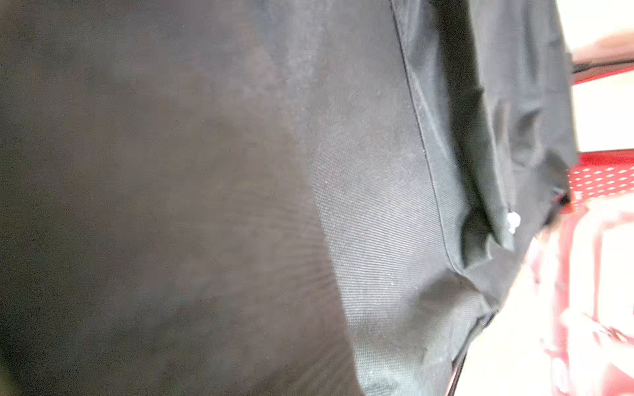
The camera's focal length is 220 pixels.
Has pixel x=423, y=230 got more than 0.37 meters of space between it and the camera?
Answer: no
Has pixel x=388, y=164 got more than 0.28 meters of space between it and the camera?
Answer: no
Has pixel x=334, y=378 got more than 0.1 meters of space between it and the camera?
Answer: no
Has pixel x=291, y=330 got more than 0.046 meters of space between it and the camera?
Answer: yes
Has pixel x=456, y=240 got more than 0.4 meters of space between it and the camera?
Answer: no
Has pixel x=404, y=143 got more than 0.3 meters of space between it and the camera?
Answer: no
